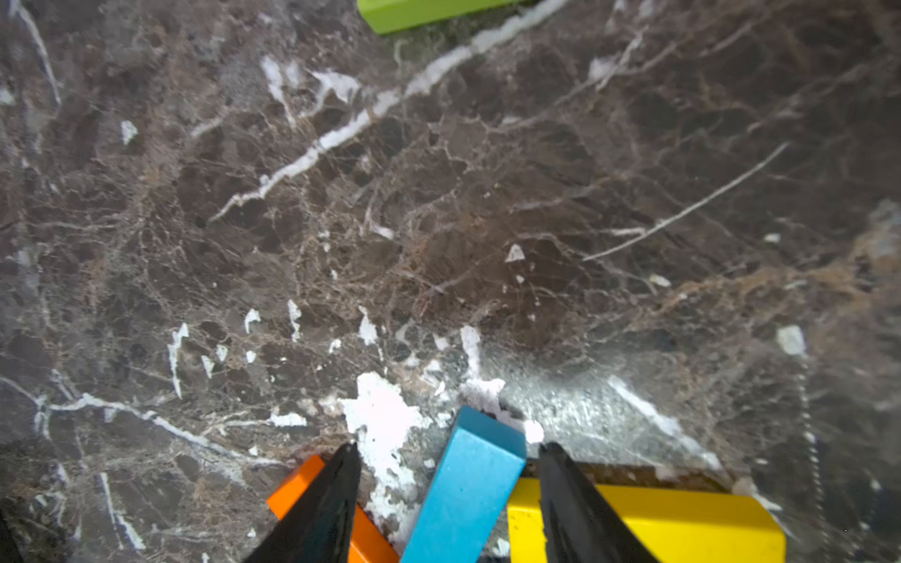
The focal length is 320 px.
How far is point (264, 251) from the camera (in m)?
0.145
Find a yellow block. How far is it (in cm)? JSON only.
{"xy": [690, 526], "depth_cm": 10.9}
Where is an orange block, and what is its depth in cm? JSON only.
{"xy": [370, 540], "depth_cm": 15.3}
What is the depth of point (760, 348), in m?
0.108
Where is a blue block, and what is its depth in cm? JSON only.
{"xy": [483, 462], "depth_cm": 12.0}
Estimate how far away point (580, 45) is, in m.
0.103
